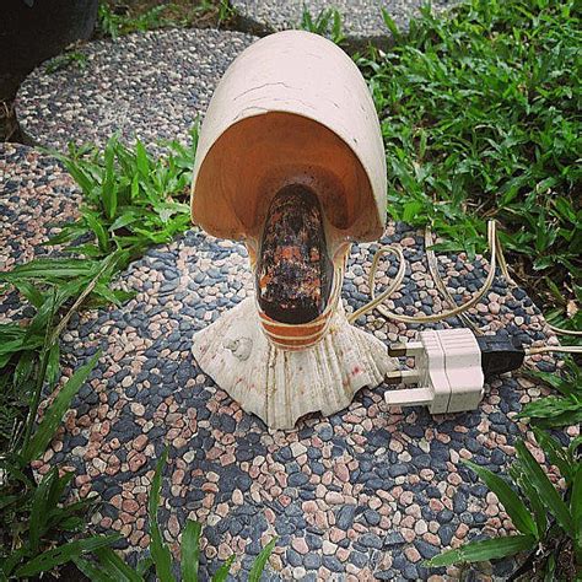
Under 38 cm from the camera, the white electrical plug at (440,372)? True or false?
False.
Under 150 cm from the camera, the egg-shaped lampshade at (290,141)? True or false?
True.
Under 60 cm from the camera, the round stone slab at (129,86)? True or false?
False.
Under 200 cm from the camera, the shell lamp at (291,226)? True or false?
True.
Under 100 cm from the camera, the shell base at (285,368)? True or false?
True.
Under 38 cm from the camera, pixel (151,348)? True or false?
False.
